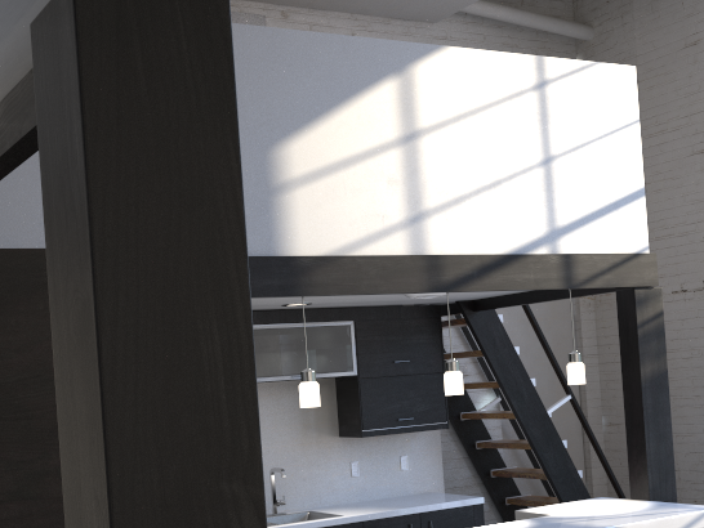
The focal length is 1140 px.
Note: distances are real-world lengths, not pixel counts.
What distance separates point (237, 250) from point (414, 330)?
7064mm

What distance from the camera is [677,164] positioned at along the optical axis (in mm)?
9145

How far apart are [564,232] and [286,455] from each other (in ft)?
8.91

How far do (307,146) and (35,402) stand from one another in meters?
2.91

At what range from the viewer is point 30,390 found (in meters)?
2.93

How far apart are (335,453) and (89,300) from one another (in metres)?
7.15

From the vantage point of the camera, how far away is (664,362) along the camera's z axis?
21.7ft

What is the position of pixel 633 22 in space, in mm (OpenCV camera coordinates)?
(2326, -1984, 9586)

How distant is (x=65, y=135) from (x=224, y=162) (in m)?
0.16

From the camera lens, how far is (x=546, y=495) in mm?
9582

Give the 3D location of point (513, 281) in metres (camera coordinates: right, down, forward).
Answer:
(0.87, 0.09, 6.13)

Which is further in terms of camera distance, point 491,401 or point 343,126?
point 491,401

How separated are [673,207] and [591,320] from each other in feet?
4.32

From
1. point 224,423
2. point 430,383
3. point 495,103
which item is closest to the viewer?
point 224,423

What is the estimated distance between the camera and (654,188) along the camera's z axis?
9363 mm

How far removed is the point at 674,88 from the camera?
30.1ft

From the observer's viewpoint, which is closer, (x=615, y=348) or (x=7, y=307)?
(x=7, y=307)

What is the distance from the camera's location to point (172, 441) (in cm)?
109

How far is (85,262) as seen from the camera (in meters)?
1.10

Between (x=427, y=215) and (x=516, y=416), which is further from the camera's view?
(x=516, y=416)

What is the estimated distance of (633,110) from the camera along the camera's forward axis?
6736mm

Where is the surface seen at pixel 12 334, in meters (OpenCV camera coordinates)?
(-0.86, 0.18, 2.93)

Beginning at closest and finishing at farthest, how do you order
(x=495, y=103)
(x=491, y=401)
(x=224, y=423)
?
(x=224, y=423) < (x=495, y=103) < (x=491, y=401)
